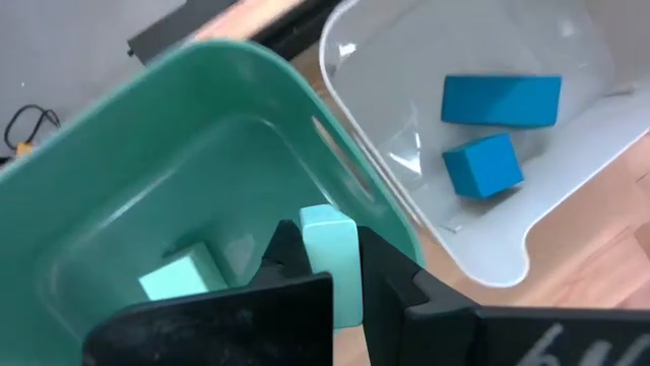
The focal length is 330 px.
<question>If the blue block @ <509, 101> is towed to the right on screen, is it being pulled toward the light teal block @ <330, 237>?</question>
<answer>No</answer>
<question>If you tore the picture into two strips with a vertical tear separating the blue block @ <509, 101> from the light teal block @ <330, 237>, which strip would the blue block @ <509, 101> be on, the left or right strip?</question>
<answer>Right</answer>
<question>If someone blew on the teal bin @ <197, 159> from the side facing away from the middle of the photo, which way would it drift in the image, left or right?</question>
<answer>Right</answer>
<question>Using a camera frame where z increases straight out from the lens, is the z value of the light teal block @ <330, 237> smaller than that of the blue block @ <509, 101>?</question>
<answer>Yes</answer>
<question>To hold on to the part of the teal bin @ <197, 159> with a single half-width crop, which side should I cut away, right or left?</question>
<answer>Right</answer>
